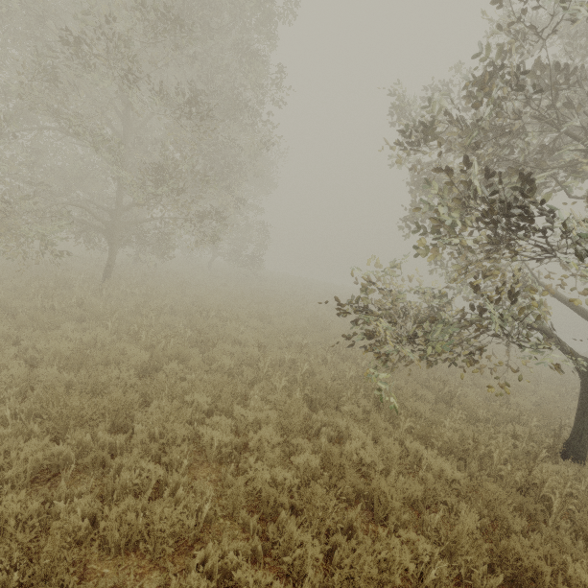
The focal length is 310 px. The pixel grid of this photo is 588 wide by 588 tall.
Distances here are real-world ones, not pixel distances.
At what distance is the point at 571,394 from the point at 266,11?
64.6 ft

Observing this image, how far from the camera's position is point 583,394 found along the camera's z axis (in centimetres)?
739

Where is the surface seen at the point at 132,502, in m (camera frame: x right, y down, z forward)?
(-2.05, 2.66, 3.90)

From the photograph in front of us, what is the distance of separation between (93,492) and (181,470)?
1104 mm

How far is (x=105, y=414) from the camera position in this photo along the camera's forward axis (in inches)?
201

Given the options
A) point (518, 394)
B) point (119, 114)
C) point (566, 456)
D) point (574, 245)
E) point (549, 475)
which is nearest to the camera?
point (574, 245)

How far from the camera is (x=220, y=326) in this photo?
1099 cm

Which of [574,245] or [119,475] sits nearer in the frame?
[574,245]

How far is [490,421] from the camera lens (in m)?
8.09

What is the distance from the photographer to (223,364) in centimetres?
814

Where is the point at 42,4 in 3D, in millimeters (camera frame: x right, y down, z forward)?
(-7466, -8588, 9357)

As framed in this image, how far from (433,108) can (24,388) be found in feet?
30.5

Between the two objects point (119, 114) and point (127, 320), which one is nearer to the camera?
point (127, 320)

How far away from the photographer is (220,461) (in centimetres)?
515

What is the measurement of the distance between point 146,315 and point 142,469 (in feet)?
22.6

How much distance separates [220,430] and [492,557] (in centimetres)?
434

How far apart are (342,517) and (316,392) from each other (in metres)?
3.41

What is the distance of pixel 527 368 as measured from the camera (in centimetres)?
1671

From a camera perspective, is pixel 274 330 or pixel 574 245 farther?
pixel 274 330

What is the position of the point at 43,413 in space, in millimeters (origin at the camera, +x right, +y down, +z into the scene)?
(-3907, 1879, 4815)

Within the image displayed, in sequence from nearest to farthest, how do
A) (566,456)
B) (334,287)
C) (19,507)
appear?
1. (19,507)
2. (566,456)
3. (334,287)

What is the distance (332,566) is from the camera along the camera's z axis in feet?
11.8
